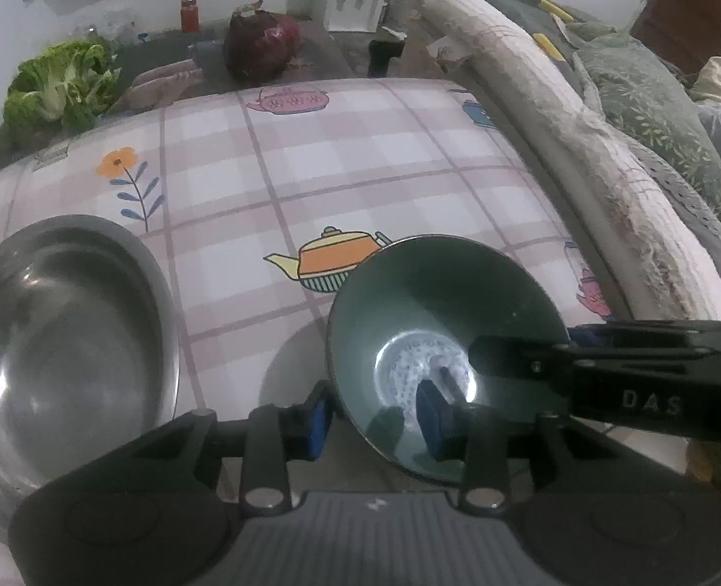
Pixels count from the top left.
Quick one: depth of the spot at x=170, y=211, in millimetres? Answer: 222 mm.
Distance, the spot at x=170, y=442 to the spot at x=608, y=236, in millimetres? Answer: 340 mm.
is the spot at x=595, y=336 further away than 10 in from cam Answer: No.
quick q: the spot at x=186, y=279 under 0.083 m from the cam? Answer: No.
